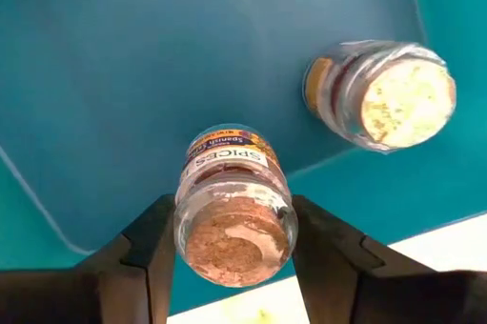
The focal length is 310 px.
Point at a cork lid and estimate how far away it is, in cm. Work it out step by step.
Location: (233, 223)
Endpoints: (186, 242), (289, 242)
Apparent span = 289 - 186 = 103 px
Physical span: about 2.9 cm
Distance = focal length * physical span / apparent span = 310 * 2.9 / 103 = 8.7 cm
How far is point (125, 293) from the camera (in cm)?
5.1
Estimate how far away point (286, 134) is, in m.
0.171
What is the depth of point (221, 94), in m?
0.166
